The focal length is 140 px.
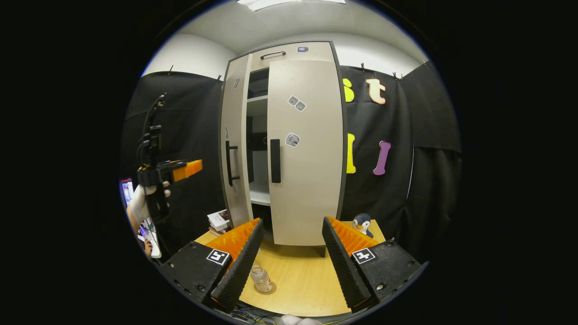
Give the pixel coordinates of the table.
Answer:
(298,275)

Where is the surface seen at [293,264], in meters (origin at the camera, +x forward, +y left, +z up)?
(0.489, -0.020, -0.480)

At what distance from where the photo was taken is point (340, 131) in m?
0.393

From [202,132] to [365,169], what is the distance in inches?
46.04

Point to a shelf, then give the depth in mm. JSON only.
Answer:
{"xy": [259, 196], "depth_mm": 624}

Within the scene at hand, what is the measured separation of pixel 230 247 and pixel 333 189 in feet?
1.342

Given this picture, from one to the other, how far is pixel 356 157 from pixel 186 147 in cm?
118.7

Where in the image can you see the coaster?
(269, 289)

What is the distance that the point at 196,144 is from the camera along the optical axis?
69.9cm

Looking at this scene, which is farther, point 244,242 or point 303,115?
point 303,115

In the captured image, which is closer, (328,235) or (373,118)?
(328,235)

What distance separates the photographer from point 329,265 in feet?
1.525

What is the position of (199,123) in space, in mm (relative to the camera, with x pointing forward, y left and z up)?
(663, 571, 358)

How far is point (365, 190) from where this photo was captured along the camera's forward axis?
961 millimetres

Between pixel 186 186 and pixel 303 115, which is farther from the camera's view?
pixel 186 186

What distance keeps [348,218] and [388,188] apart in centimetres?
45.8

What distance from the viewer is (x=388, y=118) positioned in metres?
0.753

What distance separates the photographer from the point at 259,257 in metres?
0.527

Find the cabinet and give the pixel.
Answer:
(289, 52)

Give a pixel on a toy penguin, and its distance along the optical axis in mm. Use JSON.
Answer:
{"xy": [362, 224], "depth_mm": 517}

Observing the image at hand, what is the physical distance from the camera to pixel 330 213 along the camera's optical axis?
0.468 meters

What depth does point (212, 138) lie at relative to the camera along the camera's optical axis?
28.76 inches
